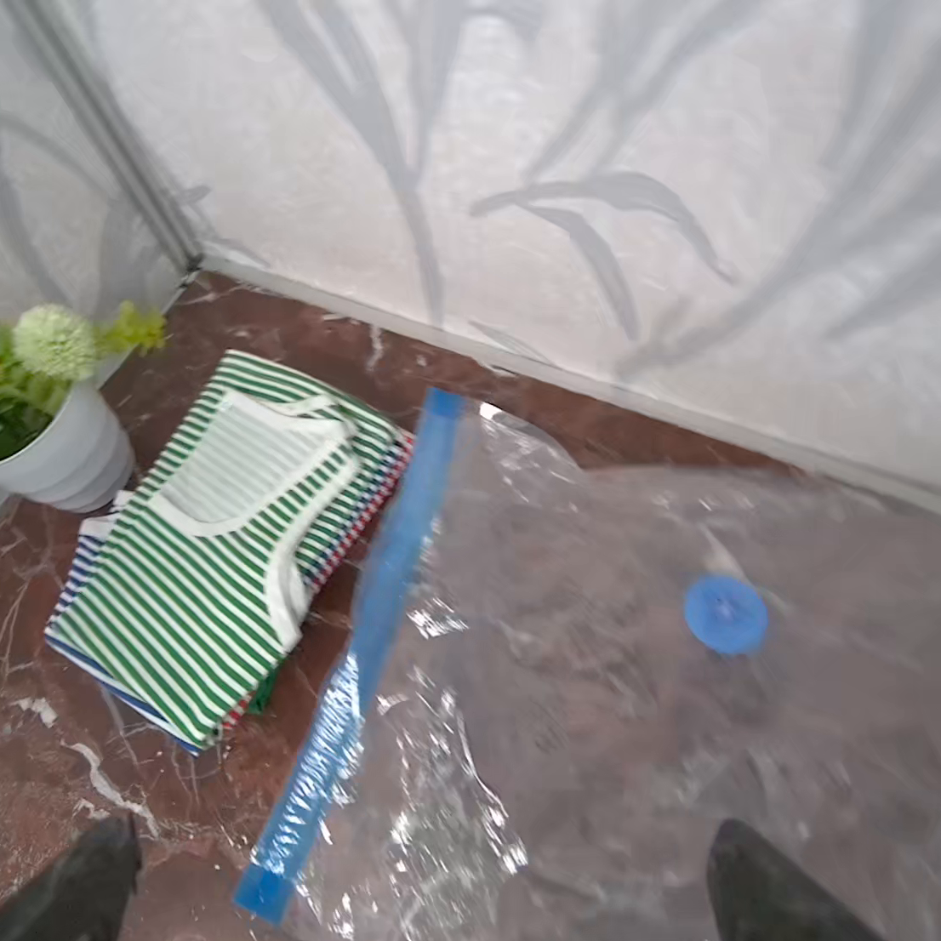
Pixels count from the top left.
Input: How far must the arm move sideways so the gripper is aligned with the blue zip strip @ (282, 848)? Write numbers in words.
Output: Left: ten centimetres.
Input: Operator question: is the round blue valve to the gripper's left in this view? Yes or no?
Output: No.
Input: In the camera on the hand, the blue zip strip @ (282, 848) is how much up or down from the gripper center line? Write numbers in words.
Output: Down: thirty centimetres.
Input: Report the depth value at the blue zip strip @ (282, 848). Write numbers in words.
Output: Forty-one centimetres.
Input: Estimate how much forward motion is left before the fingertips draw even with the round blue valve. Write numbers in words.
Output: Twenty-eight centimetres.
